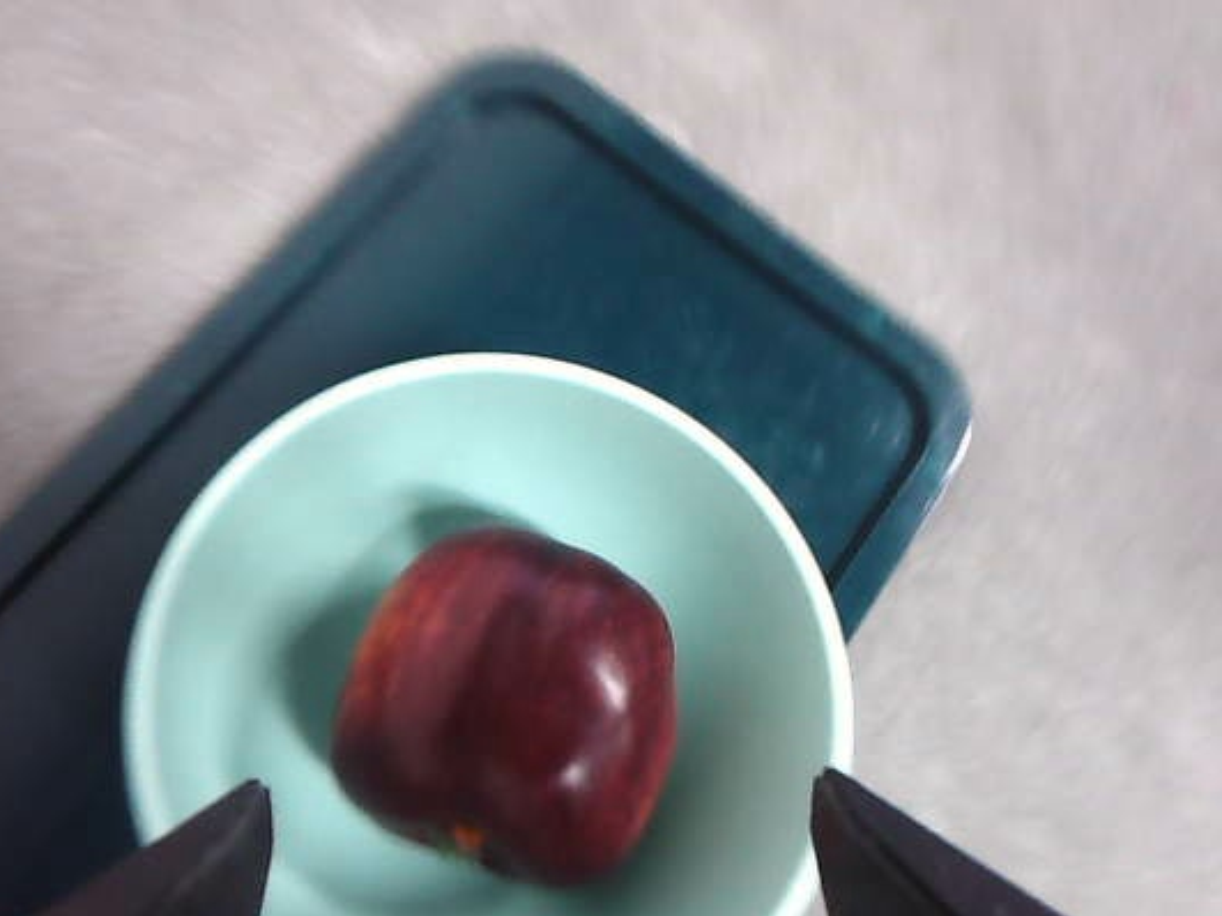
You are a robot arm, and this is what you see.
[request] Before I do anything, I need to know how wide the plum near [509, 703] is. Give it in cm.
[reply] ~6.4 cm
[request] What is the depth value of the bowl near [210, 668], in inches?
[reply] ~7.6 in
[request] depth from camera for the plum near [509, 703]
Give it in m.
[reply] ~0.186 m
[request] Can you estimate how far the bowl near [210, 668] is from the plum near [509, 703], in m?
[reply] ~0.056 m
